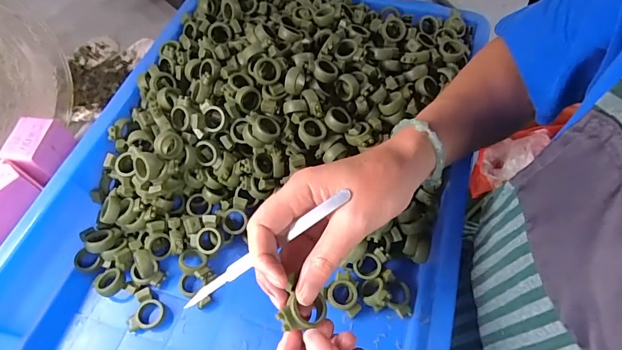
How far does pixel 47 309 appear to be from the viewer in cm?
37.7

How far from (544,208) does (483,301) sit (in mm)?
98

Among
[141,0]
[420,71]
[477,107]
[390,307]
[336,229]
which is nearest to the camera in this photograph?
[336,229]

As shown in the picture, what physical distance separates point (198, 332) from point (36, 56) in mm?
365

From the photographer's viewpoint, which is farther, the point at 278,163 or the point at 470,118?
the point at 278,163

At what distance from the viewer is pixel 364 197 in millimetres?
258

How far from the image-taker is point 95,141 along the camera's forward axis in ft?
1.293

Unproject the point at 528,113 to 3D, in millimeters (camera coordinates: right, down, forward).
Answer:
(192, -54, 342)

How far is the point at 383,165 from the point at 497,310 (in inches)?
5.22

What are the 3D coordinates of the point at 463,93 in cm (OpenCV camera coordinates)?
(12.6, -6.7, 32.0)

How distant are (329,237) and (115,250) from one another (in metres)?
0.242

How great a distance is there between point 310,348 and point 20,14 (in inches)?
17.96

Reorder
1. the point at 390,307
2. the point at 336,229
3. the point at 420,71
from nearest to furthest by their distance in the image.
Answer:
the point at 336,229 < the point at 390,307 < the point at 420,71

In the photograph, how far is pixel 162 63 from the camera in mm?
430

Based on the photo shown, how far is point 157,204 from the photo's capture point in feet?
1.290

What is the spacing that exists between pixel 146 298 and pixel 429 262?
0.271 meters

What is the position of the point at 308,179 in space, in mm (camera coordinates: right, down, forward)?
(-2, 3, 268)

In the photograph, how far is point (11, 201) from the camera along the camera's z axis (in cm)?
38.7

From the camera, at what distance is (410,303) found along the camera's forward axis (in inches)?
14.37

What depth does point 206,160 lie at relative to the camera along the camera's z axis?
0.407 meters

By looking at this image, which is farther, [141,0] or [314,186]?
[141,0]

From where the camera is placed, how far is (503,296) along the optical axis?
0.272 metres

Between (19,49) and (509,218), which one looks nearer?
(509,218)
